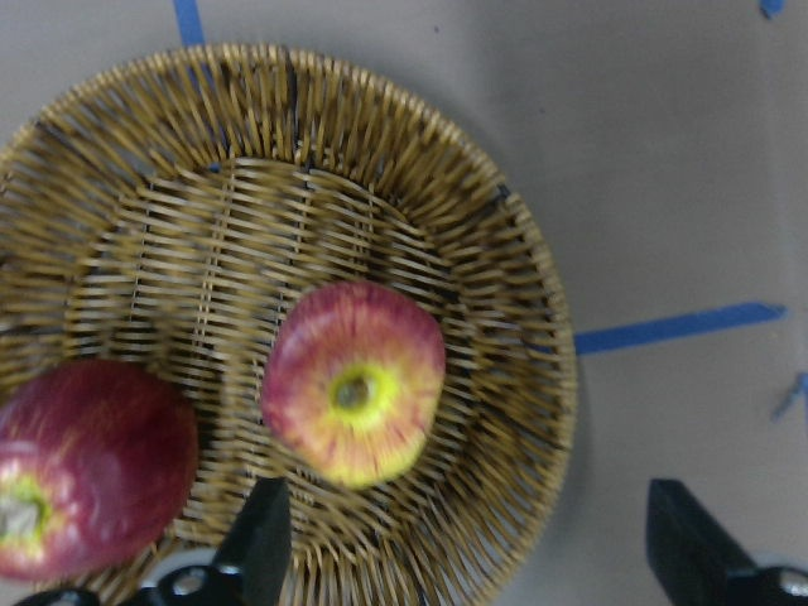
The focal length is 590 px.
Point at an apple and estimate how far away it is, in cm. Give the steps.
Pixel: (355, 371)
Edge pixels: (318, 471), (391, 289)
Size in pixels = sqrt((391 - 318)^2 + (471 - 289)^2) = 196 px
True size: about 6.6 cm
Distance from the camera = focal length * true size / size in pixels = 590 * 6.6 / 196 = 19.9 cm
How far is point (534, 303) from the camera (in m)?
0.227
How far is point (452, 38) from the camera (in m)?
0.243
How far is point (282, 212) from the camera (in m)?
0.249
